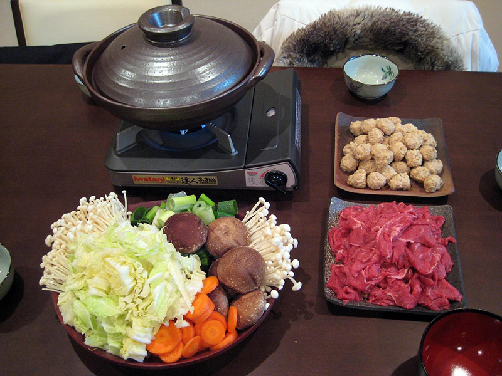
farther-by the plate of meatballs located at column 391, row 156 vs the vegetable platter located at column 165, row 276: 280 millimetres
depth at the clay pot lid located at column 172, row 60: 1040 millimetres
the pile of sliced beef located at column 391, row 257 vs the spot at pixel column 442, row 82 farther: The spot at pixel column 442, row 82
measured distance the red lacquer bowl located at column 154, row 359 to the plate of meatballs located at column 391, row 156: 559 millimetres
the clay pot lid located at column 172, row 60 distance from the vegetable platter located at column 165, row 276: 358 millimetres
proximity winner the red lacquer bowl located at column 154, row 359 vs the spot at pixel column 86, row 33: The red lacquer bowl located at column 154, row 359
